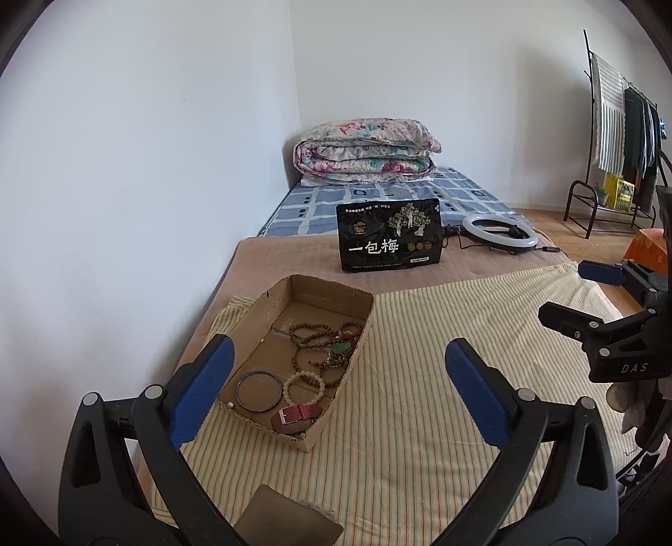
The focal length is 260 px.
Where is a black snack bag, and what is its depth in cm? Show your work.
Position in the image: (379, 234)
Edges: (387, 201), (392, 269)
Span in the image = √((392 - 387)² + (269 - 201)²) = 68 px
Physical span ≈ 15.0 cm
Depth = focal length · physical span / span in the image = 260 · 15.0 / 68 = 57.4 cm
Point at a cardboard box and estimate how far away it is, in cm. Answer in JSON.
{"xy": [299, 298], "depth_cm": 48.0}
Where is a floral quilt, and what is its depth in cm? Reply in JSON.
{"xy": [367, 148], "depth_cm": 117.1}
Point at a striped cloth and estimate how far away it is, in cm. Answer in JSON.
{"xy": [400, 455], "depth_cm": 24.2}
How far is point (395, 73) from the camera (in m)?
1.311
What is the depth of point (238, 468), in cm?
22.8
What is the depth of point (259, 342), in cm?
40.3
